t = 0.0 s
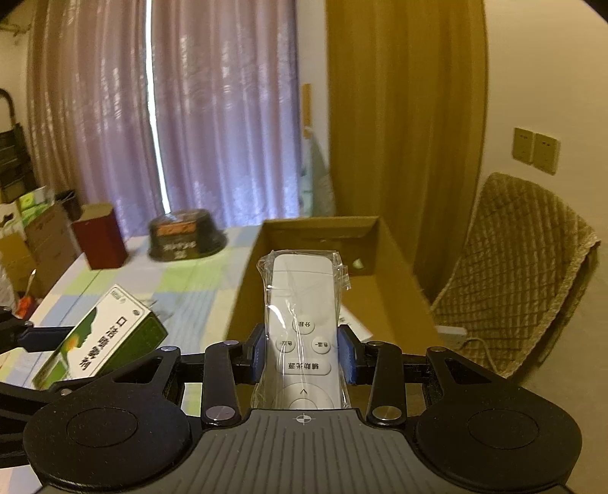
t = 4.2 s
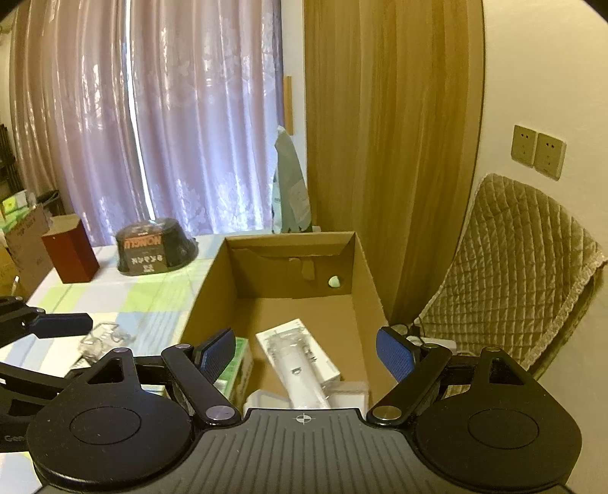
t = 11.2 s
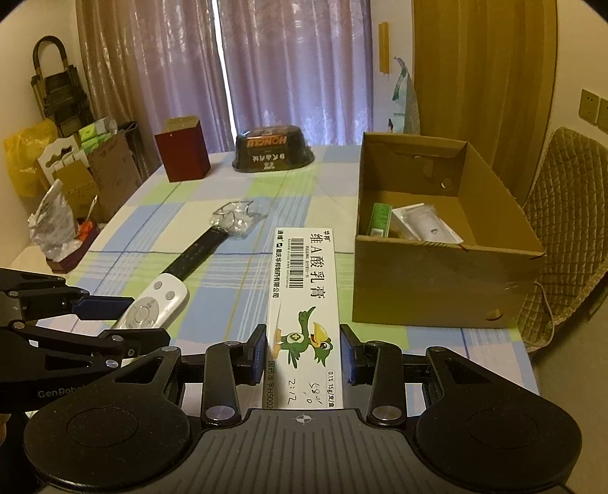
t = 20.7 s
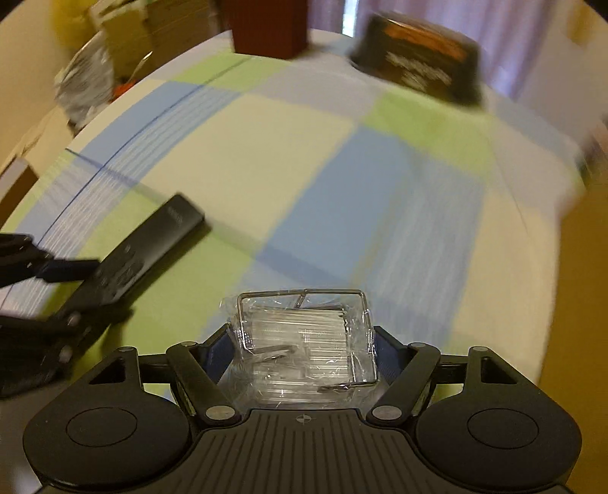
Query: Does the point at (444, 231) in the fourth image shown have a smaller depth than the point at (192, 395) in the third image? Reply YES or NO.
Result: YES
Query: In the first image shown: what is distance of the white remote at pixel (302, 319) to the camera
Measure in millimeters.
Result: 141 mm
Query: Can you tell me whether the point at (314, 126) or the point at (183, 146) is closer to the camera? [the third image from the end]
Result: The point at (314, 126)
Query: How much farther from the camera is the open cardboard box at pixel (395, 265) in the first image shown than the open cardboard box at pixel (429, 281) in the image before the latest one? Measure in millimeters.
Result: 134 mm
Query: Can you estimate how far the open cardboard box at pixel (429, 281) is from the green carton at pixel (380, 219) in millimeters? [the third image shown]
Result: 152 mm
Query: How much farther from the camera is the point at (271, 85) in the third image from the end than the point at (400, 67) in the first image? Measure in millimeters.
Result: 590 mm
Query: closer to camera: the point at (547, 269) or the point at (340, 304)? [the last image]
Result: The point at (340, 304)
